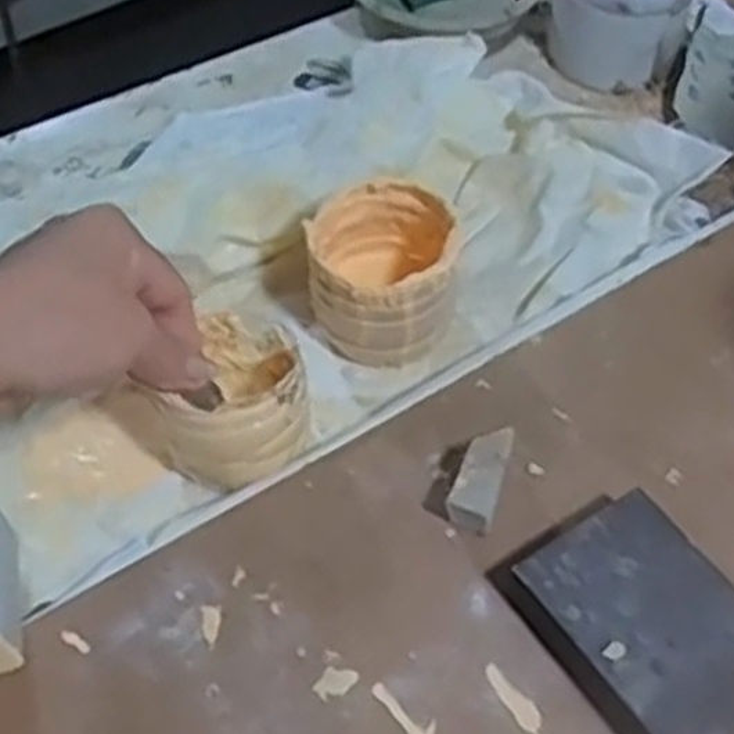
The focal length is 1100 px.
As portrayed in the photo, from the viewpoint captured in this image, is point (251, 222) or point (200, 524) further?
point (251, 222)

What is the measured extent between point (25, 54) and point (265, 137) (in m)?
1.061

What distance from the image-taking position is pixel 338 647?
1.463ft

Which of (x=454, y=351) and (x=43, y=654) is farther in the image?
(x=454, y=351)

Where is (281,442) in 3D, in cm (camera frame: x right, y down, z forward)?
(-3.8, 3.3, 48.7)

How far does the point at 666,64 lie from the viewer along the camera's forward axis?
665 millimetres

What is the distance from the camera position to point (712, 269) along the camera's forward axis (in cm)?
56.0

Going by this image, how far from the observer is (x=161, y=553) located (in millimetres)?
476

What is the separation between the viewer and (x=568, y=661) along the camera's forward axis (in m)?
0.441

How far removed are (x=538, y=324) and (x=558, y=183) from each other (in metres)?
0.095

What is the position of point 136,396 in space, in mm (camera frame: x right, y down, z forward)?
(-114, 15, 546)

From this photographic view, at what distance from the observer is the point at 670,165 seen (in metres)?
0.606

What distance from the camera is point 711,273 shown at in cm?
55.8

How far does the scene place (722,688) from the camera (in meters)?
0.409

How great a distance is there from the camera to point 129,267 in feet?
1.403

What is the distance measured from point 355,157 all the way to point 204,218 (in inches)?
3.42

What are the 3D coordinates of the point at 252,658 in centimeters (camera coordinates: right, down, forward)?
(-4.6, 11.8, 44.4)

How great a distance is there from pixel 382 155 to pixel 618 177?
13.7 centimetres

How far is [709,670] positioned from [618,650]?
0.114 feet

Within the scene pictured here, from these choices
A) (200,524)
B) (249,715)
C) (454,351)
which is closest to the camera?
(249,715)

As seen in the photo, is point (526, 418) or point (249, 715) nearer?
point (249, 715)

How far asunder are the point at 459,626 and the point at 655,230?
0.255 meters

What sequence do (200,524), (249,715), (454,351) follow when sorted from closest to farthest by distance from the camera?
(249,715) → (200,524) → (454,351)
